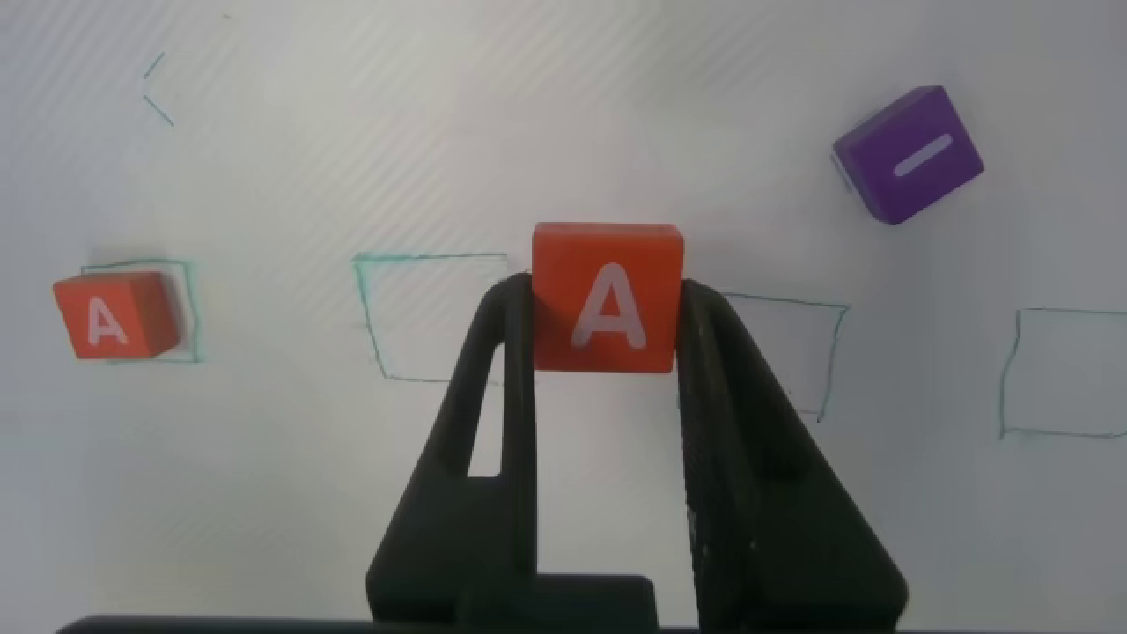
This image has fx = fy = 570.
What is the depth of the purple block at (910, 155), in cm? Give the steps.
Actual size ≈ 3.2 cm
Edges: (882, 111), (937, 199)
Size in pixels = √((937 - 882)² + (199 - 111)²) = 104 px
Distance = focal length · actual size / size in pixels = 570 · 3.2 / 104 = 17.5 cm
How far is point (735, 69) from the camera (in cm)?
17.7
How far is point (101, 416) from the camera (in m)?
0.23
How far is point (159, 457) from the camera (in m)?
0.24
